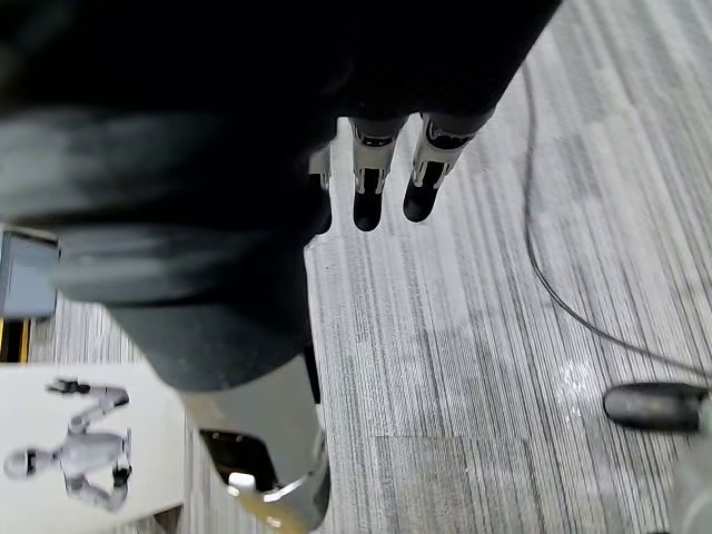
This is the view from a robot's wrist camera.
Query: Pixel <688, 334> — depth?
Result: 18.4 inches.
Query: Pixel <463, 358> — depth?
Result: 23.6 inches.
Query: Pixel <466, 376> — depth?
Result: 23.3 inches.
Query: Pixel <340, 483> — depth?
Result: 27.7 inches.
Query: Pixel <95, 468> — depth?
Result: 35.1 inches.
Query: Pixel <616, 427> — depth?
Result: 19.3 inches.
